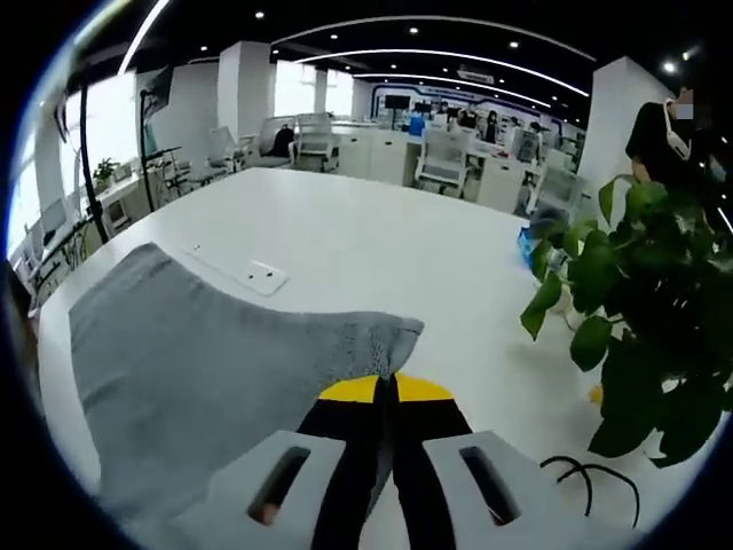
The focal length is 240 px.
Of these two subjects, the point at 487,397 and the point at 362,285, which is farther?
the point at 362,285

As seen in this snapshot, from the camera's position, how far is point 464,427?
0.212ft

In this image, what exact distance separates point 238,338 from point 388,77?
7.460 m

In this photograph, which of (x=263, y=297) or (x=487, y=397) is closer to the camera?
(x=487, y=397)

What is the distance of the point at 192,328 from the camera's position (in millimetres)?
257

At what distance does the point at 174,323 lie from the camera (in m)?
0.254

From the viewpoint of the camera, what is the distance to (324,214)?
571mm

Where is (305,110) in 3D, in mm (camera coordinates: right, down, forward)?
(-1838, -3929, 4937)

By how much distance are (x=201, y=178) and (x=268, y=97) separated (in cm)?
249.6

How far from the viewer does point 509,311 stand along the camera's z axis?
1.129ft

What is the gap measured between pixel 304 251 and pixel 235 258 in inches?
5.39

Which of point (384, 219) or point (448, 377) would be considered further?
point (384, 219)

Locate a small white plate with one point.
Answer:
(260, 275)

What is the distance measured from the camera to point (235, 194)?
684 mm

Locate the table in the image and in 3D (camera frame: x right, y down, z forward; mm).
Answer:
(377, 252), at (-3, -28, 449)

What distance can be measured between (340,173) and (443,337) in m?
2.695

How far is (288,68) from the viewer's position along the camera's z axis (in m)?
3.886

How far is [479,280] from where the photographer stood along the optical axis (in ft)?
1.330

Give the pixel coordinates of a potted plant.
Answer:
(641, 332)

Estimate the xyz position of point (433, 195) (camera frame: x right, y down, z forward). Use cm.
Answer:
(17.8, -23.6, 75.4)
